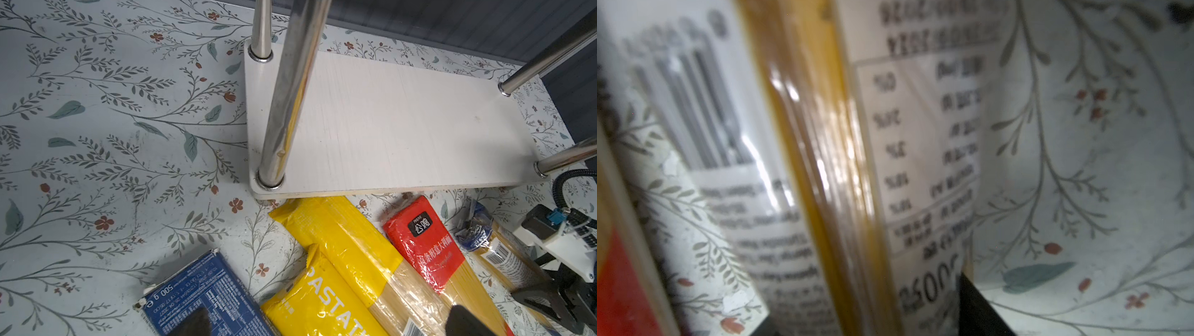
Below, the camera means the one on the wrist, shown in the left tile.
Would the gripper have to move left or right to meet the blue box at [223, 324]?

left

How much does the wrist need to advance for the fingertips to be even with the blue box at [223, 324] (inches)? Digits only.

3.3

